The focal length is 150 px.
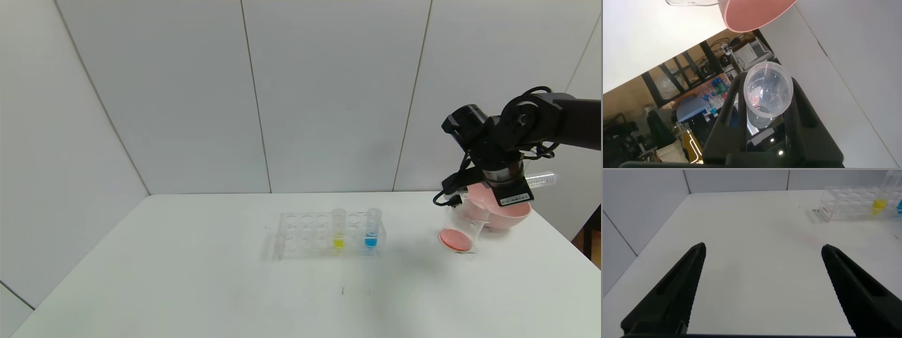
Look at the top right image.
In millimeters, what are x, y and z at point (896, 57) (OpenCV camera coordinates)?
(250, -48, 259)

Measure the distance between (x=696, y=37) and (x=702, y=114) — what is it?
2.433ft

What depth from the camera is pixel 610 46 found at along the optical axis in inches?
9.01

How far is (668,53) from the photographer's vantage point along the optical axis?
332 mm

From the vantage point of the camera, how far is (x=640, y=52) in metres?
0.280

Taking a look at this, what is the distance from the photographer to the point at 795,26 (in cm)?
44.4

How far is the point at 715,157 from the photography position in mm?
65

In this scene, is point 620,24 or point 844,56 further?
point 844,56

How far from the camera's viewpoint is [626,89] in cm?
135.2

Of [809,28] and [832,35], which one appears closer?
[832,35]

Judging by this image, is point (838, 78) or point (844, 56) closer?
point (844, 56)

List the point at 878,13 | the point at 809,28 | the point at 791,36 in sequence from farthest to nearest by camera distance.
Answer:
the point at 791,36 → the point at 809,28 → the point at 878,13

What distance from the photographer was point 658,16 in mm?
227

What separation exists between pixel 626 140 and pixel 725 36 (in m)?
1.710

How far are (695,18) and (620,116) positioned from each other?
1995mm

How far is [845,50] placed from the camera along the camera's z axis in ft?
1.090

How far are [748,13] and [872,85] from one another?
0.297 meters

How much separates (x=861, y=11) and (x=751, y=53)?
2399 mm

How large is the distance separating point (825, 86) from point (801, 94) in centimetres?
41.4

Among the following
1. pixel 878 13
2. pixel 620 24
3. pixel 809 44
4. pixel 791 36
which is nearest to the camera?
pixel 620 24

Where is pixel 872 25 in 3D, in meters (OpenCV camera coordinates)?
(0.212, -0.106, 0.263)

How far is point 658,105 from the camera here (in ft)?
2.592

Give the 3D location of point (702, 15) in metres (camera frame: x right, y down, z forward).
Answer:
(-0.091, -0.129, 0.278)
